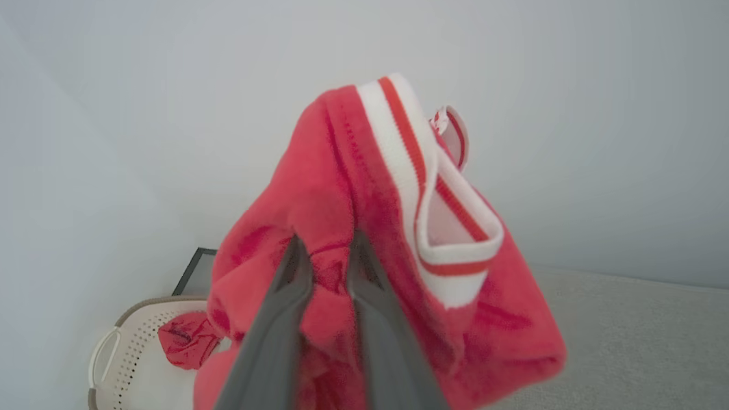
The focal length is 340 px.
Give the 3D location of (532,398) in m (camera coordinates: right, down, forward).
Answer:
(0.150, 0.174, 0.322)

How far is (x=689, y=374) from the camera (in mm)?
326

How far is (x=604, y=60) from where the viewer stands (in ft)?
1.076

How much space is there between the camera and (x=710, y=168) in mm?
399

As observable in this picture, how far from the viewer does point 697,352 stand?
13.33 inches

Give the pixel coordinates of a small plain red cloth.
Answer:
[185, 345]

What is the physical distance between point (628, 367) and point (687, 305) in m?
0.110

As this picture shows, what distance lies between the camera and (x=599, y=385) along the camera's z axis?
12.84 inches

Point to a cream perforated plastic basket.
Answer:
(124, 372)

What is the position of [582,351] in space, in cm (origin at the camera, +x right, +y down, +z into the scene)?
(21.1, 14.1, 34.6)

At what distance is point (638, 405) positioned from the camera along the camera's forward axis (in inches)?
12.34

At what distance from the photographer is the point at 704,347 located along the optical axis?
1.121 feet

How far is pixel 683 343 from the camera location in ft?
1.132
